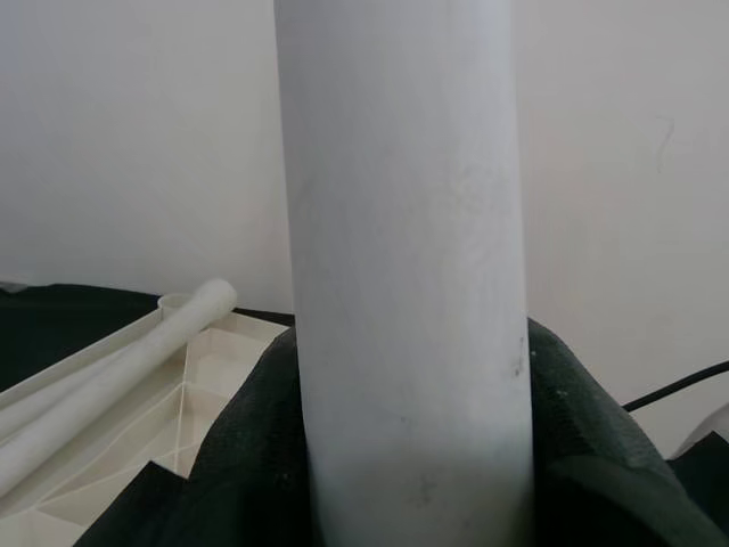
Which one's nearer, the surface at (457,75) or the surface at (76,454)? Answer in JSON.
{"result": "surface at (457,75)"}
When you look at this picture and think about how far things are from the camera, which would you say is nearer, the surface at (107,408) or the surface at (553,377)? Answer in JSON.
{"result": "surface at (553,377)"}
I'm trying to figure out how much farther back the surface at (140,359) is than the surface at (381,98). Any idea? (in m) Answer in JSON.
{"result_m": 0.385}
In this picture, how far from the camera is the surface at (267,396)? (in m) Answer in JSON.
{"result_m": 0.064}
I need the actual distance from the surface at (76,454) to the surface at (553,377), not the on-screen one. (in m) Answer in JSON.
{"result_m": 0.386}
